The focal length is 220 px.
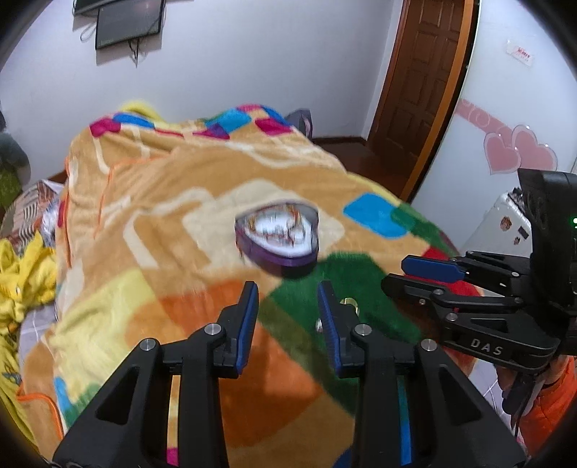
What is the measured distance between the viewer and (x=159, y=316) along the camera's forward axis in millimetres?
152

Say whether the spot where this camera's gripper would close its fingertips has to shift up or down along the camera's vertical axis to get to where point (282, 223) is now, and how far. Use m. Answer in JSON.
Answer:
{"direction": "up", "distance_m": 0.045}

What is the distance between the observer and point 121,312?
0.480ft

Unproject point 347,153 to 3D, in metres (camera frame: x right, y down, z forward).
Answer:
(0.530, -0.719, 1.904)

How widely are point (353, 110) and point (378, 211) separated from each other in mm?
1918

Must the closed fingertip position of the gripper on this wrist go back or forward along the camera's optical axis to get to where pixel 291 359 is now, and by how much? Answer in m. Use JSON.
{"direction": "forward", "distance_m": 0.029}

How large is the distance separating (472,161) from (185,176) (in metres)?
1.207

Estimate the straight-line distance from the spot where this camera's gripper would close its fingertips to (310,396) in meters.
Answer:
0.092

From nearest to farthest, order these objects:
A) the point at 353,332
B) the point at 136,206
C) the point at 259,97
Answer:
1. the point at 353,332
2. the point at 136,206
3. the point at 259,97

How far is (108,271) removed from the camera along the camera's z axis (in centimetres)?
19.4

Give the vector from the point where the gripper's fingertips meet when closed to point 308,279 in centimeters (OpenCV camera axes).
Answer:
(2.0, 1.6, 10.1)

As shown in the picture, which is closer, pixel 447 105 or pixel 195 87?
pixel 447 105

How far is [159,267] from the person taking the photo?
0.187 metres

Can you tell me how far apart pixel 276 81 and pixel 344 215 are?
4.737 feet

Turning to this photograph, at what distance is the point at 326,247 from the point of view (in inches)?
10.43

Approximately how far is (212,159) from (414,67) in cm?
197.2

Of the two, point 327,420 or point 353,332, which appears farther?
point 327,420

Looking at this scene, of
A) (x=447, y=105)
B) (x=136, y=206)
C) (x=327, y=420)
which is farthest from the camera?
(x=447, y=105)

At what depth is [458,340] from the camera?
7.9 centimetres

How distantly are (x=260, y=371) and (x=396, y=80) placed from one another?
2217 millimetres

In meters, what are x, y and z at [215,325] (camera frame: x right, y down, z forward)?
(-0.028, 0.036, 0.077)

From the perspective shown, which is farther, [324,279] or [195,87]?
[195,87]

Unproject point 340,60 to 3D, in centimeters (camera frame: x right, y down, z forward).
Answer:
(40.8, -137.7, 135.3)

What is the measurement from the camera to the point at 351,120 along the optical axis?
1.891 meters

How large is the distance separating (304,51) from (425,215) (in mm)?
1391

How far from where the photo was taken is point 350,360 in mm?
64

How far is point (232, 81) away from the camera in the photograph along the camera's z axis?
3.813ft
